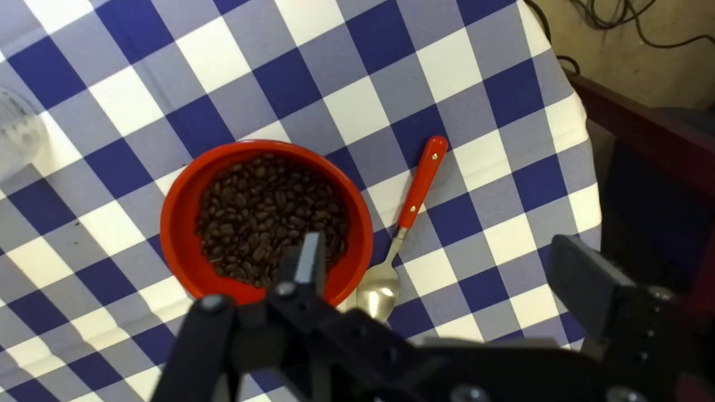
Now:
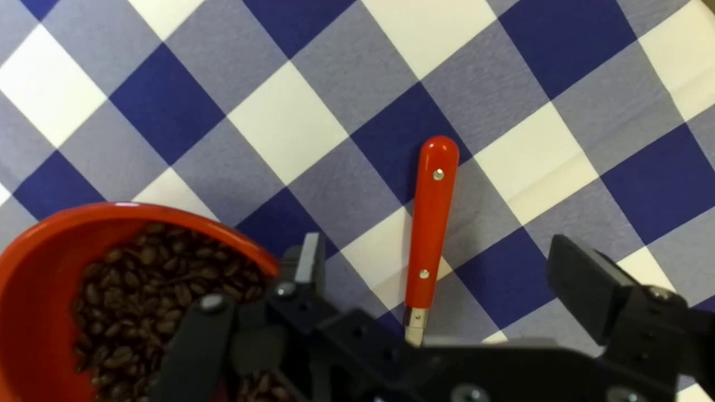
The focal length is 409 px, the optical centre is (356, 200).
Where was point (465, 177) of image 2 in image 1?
[445, 160]
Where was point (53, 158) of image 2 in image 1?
[202, 99]
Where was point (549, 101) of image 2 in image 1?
[497, 129]
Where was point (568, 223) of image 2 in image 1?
[491, 195]
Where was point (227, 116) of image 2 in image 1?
[323, 98]
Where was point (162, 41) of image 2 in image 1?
[296, 46]
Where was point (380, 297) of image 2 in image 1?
[382, 219]
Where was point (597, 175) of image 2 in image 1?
[511, 172]
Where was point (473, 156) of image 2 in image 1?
[453, 149]
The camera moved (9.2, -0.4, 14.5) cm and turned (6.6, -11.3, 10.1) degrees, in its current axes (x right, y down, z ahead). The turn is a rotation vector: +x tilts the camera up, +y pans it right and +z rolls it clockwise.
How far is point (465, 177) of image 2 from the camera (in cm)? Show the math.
In image 1: (445, 160)
Lens distortion: small
With the camera's turn undone = (445, 160) rotated by (-6.6, 11.3, -10.1) degrees = (528, 183)
Shift in x = 528 - 465 = 63 px
Pixels from centre = 528 - 356 = 172 px
Depth = (focal length * move right - pixels from centre * move ahead) / shift = (409 * 9.2 - 172 * 14.5) / 63 = (3762.8 - 2494) / 63 = 1268.8 / 63 = 20.1 cm
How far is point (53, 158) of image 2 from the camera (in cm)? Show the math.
In image 1: (202, 99)
Lens distortion: small
With the camera's turn undone = (202, 99) rotated by (-6.6, 11.3, -10.1) degrees = (280, 171)
Shift in x = 280 - 53 = 227 px
Pixels from centre = 280 - 356 = -76 px
Depth = (focal length * move right - pixels from centre * move ahead) / shift = (409 * 9.2 - (-76) * 14.5) / 227 = (3762.8 - (-1102)) / 227 = 4864.8 / 227 = 21.4 cm
